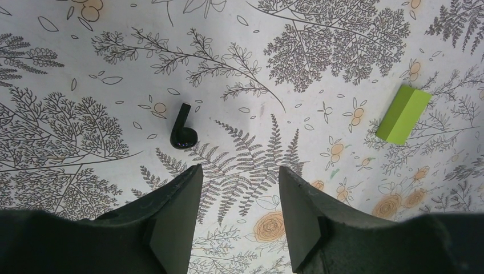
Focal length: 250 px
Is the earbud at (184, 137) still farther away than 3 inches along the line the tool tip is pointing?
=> No.
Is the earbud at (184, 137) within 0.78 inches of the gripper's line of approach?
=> No.
